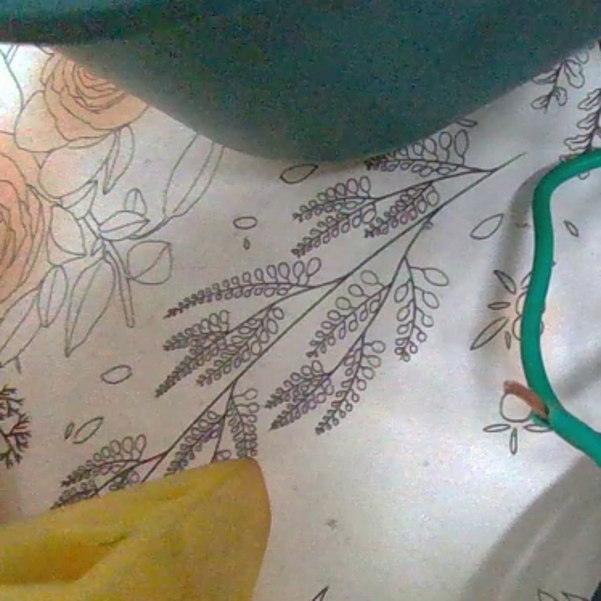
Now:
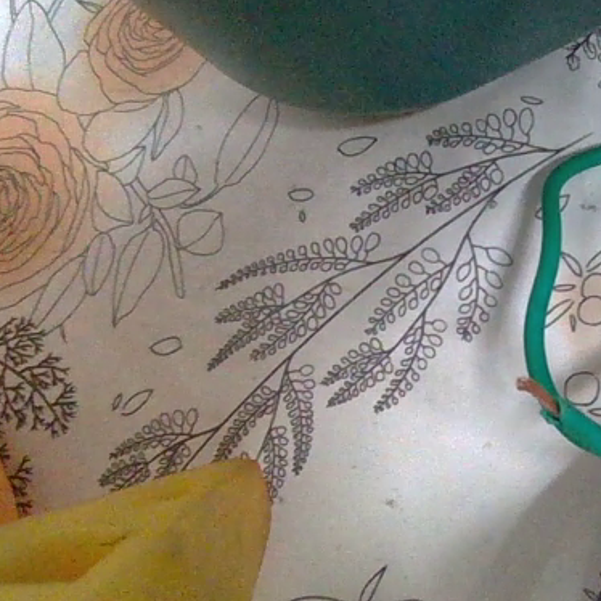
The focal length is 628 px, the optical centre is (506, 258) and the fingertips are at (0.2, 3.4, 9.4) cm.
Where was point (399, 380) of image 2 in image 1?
[339, 401]
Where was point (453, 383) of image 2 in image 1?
[394, 402]
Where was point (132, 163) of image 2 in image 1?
[85, 197]
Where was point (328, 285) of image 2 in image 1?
[271, 310]
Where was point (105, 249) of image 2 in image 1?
[59, 282]
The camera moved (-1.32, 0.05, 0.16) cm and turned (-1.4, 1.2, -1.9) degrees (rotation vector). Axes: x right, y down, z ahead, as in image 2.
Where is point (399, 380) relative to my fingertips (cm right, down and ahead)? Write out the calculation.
Match in image 1: (339, 401)
Lens distortion: small
Corrected for the turn = (339, 401) rotated by (1.4, -1.2, 1.9) degrees = (321, 380)
Shift in x = 321 - 399 = -78 px
Pixels from centre = 321 - 506 = -185 px
Depth = (focal length · move right - pixels from centre · move ahead) / shift = (628 · (-1.32) - (-185) · 0.16) / (-78) = (-828.96 - (-29.6)) / (-78) = -799.36 / (-78) = 10.2 cm
Right of the camera = (x - centre x) · depth / focal length = (399 - 506) · 10.2 / 628 = -1.7 cm
Down from the camera = (y - centre y) · depth / focal length = (380 - 258) · 10.2 / 628 = 2.0 cm
From the fingertips = (right, down, depth) - fingertips = (-1.7, 2.0, 10.2) - (0.2, 3.4, 9.4) = (-1.9, -1.4, 0.8) cm
Between the fingers? maybe
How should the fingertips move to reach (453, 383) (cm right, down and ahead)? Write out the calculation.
Match in image 1: (394, 402)
Lens distortion: small
Corrected for the turn = (394, 402) rotated by (1.4, -1.2, 1.9) degrees = (377, 382)
Shift in x = 377 - 453 = -76 px
Pixels from centre = 377 - 506 = -129 px
Depth = (focal length · move right - pixels from centre · move ahead) / shift = (628 · (-1.32) - (-129) · 0.16) / (-76) = (-828.96 - (-20.64)) / (-76) = -808.32 / (-76) = 10.6 cm
Right of the camera = (x - centre x) · depth / focal length = (453 - 506) · 10.6 / 628 = -0.9 cm
Down from the camera = (y - centre y) · depth / focal length = (383 - 258) · 10.6 / 628 = 2.1 cm
From the fingertips = (right, down, depth) - fingertips = (-0.9, 2.1, 10.6) - (0.2, 3.4, 9.4) = (-1.1, -1.3, 1.2) cm
Between the fingers? no
